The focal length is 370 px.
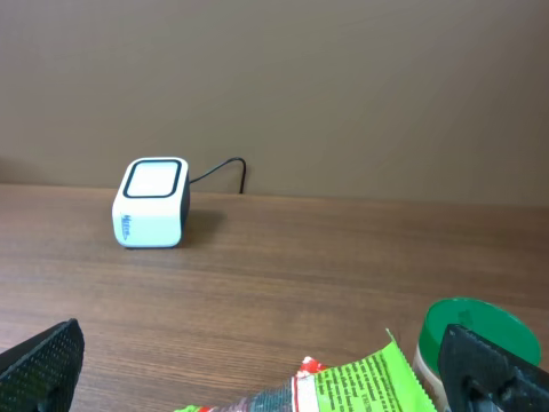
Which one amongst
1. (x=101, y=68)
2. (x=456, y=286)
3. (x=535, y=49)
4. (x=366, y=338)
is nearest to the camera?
(x=366, y=338)

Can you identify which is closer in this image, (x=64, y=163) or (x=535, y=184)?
(x=535, y=184)

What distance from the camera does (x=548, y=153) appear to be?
0.565m

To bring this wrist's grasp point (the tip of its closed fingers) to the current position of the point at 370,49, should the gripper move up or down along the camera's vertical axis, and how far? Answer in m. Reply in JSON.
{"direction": "up", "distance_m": 0.256}

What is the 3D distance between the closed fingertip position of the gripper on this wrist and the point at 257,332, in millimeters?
275

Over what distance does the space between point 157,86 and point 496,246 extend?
549 mm

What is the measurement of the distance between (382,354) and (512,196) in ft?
1.565

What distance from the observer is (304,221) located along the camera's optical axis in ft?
1.838

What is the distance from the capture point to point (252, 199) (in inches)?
25.00

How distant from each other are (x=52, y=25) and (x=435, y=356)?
0.673 metres

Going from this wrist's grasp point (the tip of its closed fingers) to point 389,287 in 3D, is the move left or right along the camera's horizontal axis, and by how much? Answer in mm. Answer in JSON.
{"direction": "right", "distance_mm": 131}

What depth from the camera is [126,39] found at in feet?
1.841

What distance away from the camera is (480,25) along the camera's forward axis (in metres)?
0.500

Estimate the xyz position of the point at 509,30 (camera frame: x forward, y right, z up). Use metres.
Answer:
(0.498, 0.311, 0.233)

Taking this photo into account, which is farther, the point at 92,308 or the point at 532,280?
the point at 532,280

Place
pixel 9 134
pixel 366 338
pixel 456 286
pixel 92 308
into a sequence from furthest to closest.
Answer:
pixel 9 134 > pixel 456 286 > pixel 92 308 > pixel 366 338

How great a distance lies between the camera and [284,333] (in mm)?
355

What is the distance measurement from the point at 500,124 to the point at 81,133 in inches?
26.79

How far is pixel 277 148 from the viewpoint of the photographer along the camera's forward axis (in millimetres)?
613

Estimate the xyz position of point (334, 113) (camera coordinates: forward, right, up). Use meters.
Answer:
(0.576, 0.092, 0.142)

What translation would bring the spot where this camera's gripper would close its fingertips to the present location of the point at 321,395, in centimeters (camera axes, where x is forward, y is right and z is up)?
(13.6, 3.3, -8.3)

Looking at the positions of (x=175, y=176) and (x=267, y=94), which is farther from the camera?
(x=267, y=94)

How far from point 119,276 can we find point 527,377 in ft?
1.435

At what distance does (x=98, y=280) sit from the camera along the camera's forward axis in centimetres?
42.6

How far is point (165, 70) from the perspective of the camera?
0.576 meters

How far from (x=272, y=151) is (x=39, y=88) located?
16.30 inches

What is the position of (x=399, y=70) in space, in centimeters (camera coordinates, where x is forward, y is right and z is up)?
(53.6, 17.9, 19.4)
